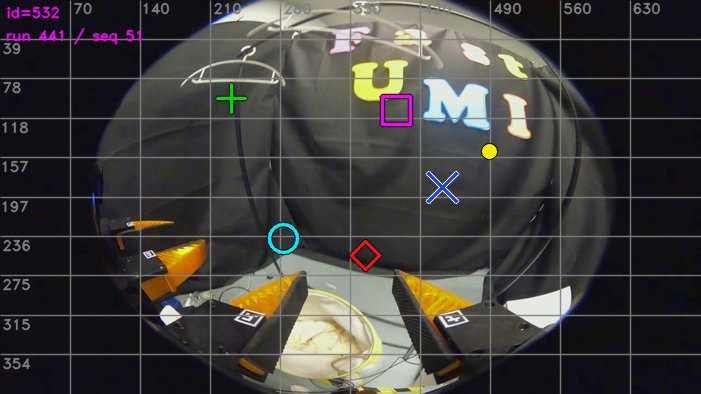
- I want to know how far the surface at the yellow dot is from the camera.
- 25.7 inches or so.
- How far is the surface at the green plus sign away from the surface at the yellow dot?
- My estimate is 53.7 inches.
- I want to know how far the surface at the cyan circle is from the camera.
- 44.5 inches from the camera.
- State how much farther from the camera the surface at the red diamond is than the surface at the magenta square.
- It's 13.2 inches farther away.
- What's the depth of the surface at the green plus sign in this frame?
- Roughly 23.5 inches.
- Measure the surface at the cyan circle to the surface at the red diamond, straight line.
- 22.6 inches
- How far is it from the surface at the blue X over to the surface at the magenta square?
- approx 19.5 inches
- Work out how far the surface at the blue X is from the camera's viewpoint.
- I'd say 31.7 inches.
